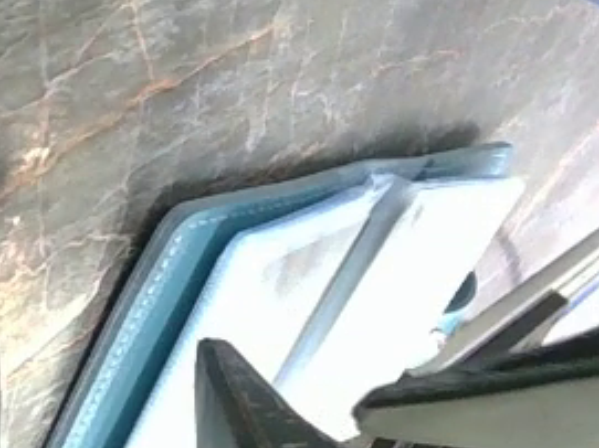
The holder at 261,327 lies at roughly 21.5 centimetres from the camera.
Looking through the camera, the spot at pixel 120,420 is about 19.5 centimetres away.
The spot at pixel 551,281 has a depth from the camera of 54.6 centimetres.
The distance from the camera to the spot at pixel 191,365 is 19.8 centimetres.
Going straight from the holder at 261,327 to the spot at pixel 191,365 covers 2.3 centimetres.
